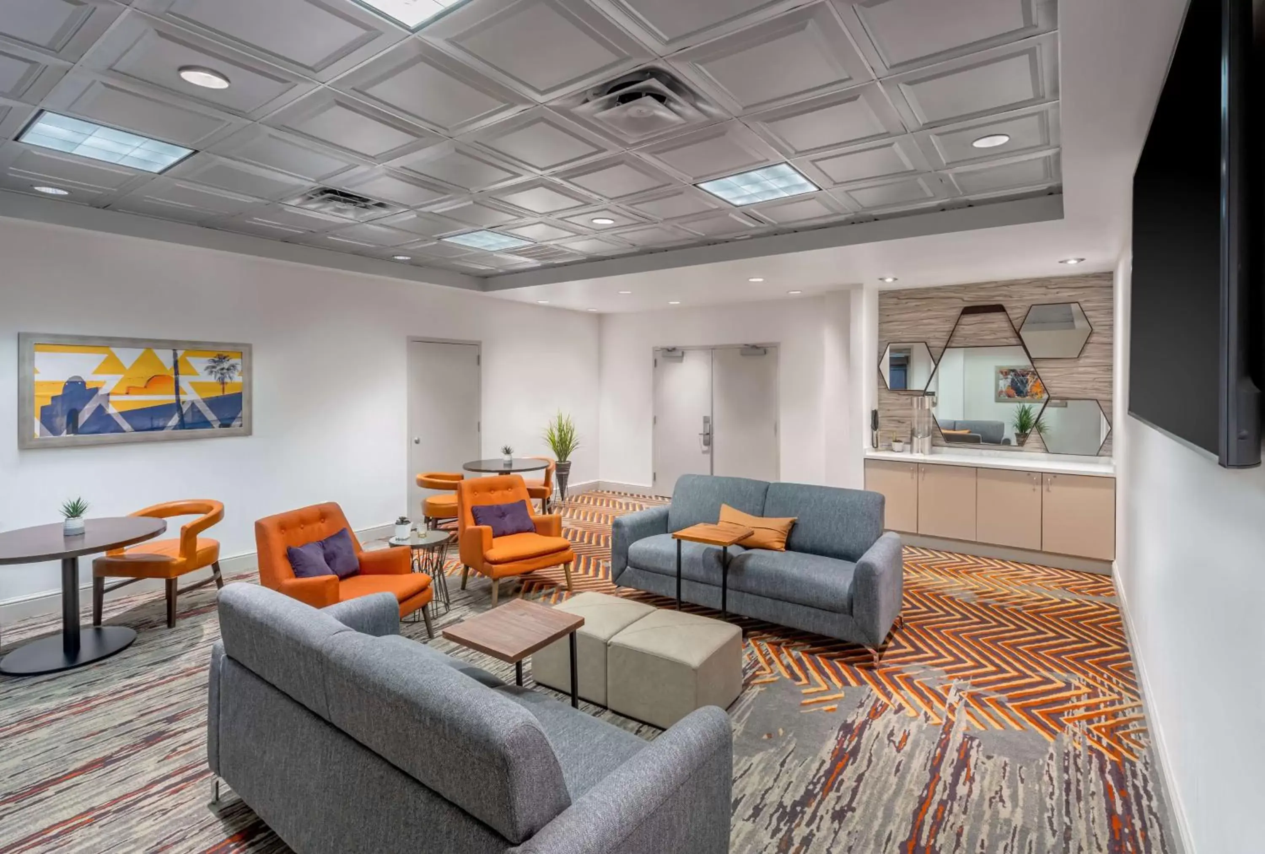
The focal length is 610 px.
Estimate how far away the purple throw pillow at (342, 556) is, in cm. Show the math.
Endpoints: (333, 534), (348, 577)
Actual size ~ 29.2 cm
Size in the image = sqrt((348 - 333)**2 + (577 - 534)**2) = 46 px
Distance = focal length * actual size / size in the image = 610 * 29.2 / 46 = 387.2 cm
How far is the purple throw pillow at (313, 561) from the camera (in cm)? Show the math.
Endpoints: (287, 548), (333, 575)
Actual size ~ 31.8 cm
Size in the image = sqrt((333 - 287)**2 + (575 - 548)**2) = 53 px
Distance = focal length * actual size / size in the image = 610 * 31.8 / 53 = 366.0 cm
